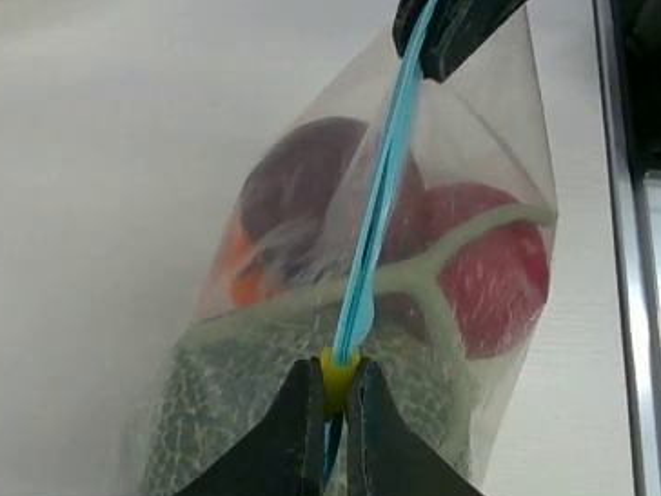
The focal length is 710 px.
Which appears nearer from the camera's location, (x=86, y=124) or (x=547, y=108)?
(x=86, y=124)

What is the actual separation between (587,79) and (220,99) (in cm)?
24.1

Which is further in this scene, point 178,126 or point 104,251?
point 178,126

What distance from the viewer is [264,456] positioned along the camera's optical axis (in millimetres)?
92

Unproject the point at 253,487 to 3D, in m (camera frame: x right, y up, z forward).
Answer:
(-0.009, -0.028, 0.082)

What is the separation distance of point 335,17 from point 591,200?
7.96 inches

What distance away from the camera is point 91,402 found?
0.362 m

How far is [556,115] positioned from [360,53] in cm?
13.2

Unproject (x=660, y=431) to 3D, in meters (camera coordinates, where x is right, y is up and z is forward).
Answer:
(0.183, -0.102, 0.386)

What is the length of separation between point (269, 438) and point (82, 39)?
409 millimetres

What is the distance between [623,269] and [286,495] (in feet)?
1.278

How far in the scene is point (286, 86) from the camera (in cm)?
44.9

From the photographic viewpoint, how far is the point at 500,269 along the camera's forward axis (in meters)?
0.218

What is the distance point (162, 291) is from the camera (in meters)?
0.389

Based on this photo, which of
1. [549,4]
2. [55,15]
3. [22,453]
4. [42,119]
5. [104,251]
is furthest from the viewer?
[549,4]

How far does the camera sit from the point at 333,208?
0.692 ft

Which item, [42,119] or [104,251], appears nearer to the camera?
[104,251]

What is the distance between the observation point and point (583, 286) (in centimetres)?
41.6

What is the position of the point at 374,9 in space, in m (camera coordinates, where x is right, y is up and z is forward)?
(0.029, 0.157, 0.479)

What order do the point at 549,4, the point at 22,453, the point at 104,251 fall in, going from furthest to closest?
the point at 549,4, the point at 104,251, the point at 22,453

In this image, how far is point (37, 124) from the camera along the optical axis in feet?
1.383

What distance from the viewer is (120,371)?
37.0 cm

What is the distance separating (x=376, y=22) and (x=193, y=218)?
18.3 centimetres
